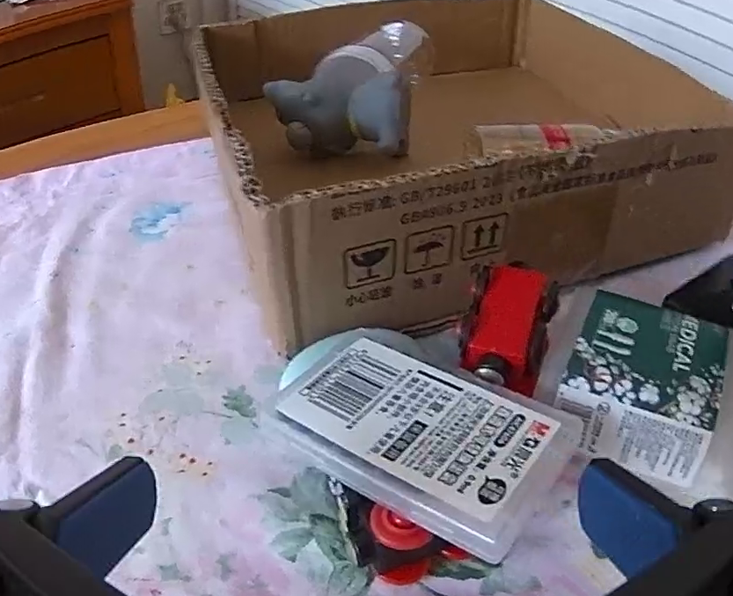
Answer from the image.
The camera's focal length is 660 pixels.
Between the red toy car at [402, 541] and the wooden nightstand at [15, 62], the one closer to the camera is the red toy car.
Comparing how far the pink floral sheet at [41, 317] and the surface at [451, 440] are from the camera, the farther is the pink floral sheet at [41, 317].
The z-distance from the camera to the red toy train at [508, 326] is 22 centimeters.
The straight-line distance between the barcode label at [428, 440] and the pink floral sheet at [41, 317] is 20 centimeters.
Of the surface at [315, 357] and the barcode label at [428, 440], nearest the camera position is the barcode label at [428, 440].
From where the picture was taken, the green medical bottle at [657, 387] is about 20 centimeters away.
